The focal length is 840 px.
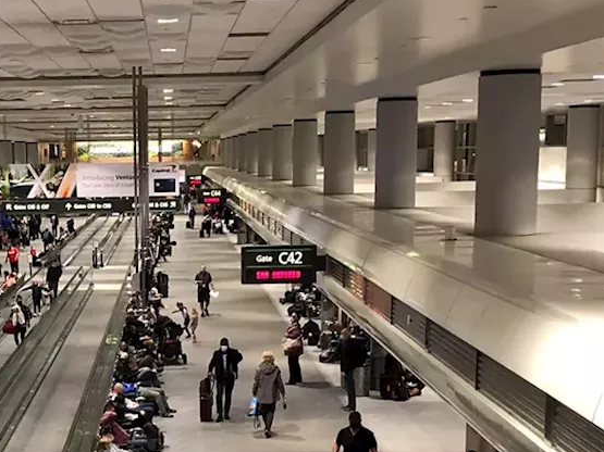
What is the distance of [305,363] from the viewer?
1824 cm

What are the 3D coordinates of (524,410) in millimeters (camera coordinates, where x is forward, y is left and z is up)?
(6415, -1610, -1354)

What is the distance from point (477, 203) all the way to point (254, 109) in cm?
1285

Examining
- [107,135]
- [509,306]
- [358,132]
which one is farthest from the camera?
[107,135]

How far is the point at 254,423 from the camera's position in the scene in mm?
13795

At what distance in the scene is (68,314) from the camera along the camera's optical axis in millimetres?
20395

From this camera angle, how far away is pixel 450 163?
113 feet

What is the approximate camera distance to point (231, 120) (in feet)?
106

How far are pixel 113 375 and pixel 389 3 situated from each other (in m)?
9.05

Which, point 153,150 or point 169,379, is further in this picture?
point 153,150

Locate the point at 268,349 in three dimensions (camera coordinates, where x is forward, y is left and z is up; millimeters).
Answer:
(19112, 791, -2806)

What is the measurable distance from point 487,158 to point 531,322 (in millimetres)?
5418

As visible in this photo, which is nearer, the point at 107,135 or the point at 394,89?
the point at 394,89

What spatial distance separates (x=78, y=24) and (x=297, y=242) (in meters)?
8.03

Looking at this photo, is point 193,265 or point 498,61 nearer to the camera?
point 498,61

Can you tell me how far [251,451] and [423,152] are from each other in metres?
30.1

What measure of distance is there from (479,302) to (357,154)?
41.9m

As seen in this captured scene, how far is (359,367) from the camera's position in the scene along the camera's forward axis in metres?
14.9

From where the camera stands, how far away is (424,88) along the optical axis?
52.8ft

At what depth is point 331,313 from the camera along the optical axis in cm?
2015

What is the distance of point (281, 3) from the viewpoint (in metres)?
8.67

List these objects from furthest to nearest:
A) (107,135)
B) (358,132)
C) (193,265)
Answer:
(107,135)
(358,132)
(193,265)

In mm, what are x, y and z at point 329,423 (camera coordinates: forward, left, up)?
(13952, -422, -3244)
